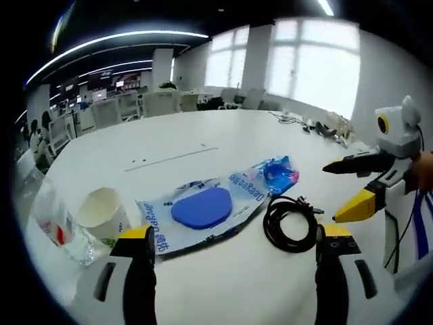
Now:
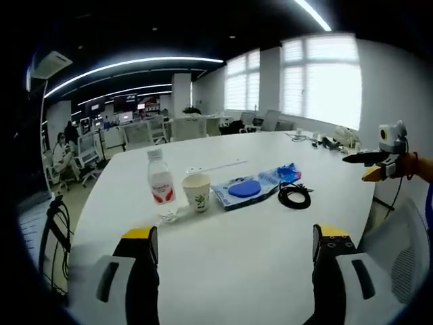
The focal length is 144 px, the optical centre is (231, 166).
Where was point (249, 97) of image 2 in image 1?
[232, 74]
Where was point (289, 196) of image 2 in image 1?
[283, 223]
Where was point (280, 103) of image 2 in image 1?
[266, 82]
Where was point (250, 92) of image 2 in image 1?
[234, 69]
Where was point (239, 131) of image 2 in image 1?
[218, 108]
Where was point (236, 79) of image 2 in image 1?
[220, 56]
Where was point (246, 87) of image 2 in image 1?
[230, 64]
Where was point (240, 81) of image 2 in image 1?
[224, 58]
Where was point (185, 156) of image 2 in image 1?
[135, 140]
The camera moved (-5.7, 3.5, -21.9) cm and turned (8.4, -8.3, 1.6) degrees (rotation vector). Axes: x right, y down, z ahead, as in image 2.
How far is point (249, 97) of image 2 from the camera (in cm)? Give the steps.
Match in image 1: (232, 74)
Lens distortion: too large to triangulate
Depth ≈ 359.4 cm
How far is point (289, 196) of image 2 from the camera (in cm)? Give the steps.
Match in image 1: (283, 223)
Lens distortion: too large to triangulate
Depth ≈ 41.9 cm
